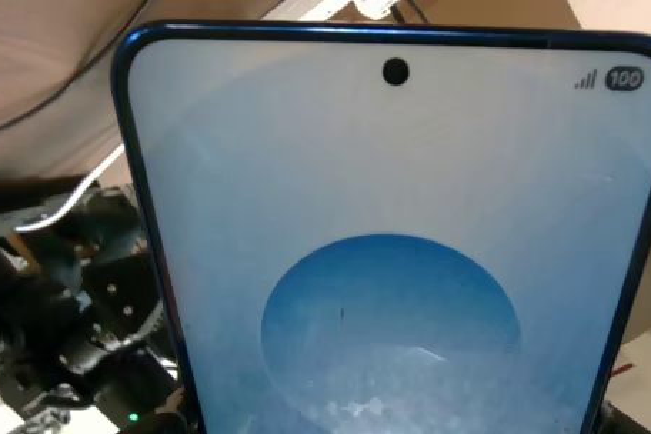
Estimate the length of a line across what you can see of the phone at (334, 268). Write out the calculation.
Physical size ≈ 7.5 cm
Endpoints: (157, 266), (639, 274)
Size in the image = √((639 − 157)² + (274 − 266)²) = 482 px
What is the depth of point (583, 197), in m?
0.065
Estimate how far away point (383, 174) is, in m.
0.065
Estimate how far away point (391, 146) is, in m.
0.063
